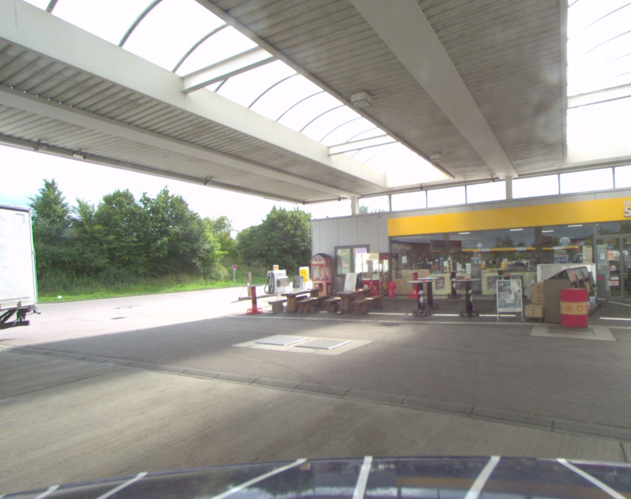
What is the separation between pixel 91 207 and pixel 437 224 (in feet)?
91.2

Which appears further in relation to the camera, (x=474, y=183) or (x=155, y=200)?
(x=155, y=200)

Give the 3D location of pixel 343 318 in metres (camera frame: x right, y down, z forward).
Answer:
(1.03, 2.38, 12.83)

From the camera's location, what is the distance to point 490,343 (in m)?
7.42

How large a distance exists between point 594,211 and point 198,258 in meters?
30.9

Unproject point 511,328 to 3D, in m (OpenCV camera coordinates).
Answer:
(5.01, 2.01, 8.91)

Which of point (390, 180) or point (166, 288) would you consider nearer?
point (390, 180)

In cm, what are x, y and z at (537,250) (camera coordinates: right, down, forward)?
(1295, 6, 2031)

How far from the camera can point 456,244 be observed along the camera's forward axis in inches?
864

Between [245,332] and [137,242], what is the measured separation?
79.9 ft

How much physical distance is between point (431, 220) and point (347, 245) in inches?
175

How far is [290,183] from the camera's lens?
1461cm

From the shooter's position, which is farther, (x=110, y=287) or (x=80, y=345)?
(x=110, y=287)

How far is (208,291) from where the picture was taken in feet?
101

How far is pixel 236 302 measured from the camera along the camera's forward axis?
2065 cm

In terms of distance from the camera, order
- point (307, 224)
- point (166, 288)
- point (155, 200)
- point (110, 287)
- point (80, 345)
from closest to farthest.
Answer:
point (80, 345)
point (110, 287)
point (166, 288)
point (155, 200)
point (307, 224)

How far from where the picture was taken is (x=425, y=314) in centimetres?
1222

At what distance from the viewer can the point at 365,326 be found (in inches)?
437

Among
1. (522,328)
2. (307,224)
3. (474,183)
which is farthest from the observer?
(307,224)

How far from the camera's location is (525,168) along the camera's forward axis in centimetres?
1277

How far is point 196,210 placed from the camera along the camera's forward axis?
3637 centimetres

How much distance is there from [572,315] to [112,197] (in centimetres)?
3329

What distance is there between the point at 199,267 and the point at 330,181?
25592mm
